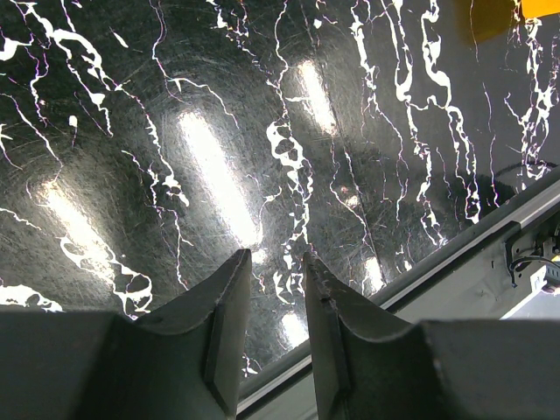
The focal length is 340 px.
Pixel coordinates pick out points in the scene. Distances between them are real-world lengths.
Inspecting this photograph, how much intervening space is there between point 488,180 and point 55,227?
1.383 feet

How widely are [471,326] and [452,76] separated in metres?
0.36

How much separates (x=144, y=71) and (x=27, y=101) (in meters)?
0.07

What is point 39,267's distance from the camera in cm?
22.6

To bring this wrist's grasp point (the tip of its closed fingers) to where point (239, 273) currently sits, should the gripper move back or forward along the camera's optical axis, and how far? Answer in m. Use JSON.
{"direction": "back", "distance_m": 0.042}

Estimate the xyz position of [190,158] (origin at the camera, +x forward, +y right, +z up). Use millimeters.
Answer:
(248, -66, 40)

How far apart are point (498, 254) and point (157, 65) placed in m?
0.43

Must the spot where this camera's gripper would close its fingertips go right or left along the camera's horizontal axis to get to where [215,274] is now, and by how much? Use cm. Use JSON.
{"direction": "left", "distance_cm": 1.9}

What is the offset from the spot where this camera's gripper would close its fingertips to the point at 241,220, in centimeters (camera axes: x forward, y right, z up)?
(12.7, -3.1, 1.4)

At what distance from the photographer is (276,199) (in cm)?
28.4

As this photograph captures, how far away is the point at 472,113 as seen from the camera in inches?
13.78

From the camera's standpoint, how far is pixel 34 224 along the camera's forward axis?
0.718 feet

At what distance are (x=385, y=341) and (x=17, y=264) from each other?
257 millimetres

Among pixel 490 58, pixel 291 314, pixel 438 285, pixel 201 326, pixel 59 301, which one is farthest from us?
pixel 438 285

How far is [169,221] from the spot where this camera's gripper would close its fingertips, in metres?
0.13

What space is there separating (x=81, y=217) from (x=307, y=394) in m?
0.27

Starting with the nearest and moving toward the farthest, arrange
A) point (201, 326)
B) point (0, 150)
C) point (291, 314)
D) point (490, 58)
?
point (201, 326) < point (0, 150) < point (291, 314) < point (490, 58)

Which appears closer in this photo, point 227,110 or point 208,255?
point 227,110

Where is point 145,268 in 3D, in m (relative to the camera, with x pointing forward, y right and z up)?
(0.254, -0.101, -0.041)

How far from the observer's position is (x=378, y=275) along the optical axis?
0.35m

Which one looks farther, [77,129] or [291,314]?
[291,314]

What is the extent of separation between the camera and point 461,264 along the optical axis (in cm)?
40.2

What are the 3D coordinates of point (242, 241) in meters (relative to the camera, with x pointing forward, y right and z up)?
(0.281, -0.032, -0.024)

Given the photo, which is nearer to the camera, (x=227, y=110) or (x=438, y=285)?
(x=227, y=110)

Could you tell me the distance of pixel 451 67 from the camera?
1.065ft

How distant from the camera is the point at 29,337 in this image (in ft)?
0.10

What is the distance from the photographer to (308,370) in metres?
0.34
